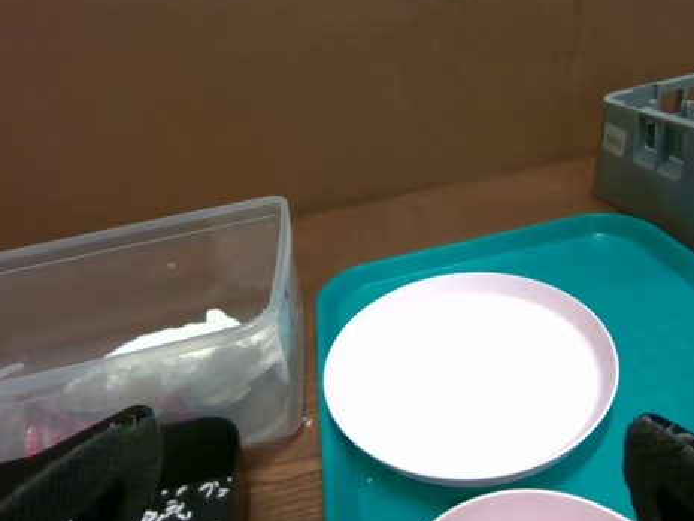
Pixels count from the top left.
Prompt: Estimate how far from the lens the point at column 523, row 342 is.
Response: 33.1 cm

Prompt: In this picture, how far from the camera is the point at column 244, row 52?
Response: 53.4 cm

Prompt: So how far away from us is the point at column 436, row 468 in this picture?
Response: 26.3 cm

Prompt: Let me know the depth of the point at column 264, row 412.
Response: 29.5 cm

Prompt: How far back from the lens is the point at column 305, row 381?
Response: 35.0 cm

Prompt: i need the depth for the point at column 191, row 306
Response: 45.1 cm

